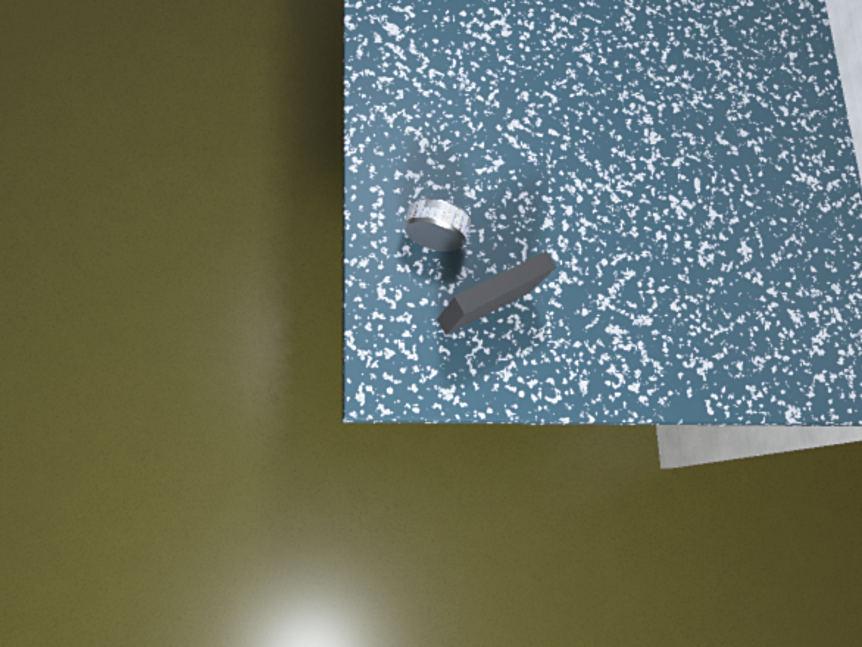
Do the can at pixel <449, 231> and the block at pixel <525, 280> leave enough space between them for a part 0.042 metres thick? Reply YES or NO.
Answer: YES
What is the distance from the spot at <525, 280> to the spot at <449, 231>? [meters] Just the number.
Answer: 0.115
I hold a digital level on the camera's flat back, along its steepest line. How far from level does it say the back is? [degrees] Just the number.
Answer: 20
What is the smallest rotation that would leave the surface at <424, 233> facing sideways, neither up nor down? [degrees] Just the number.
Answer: 0
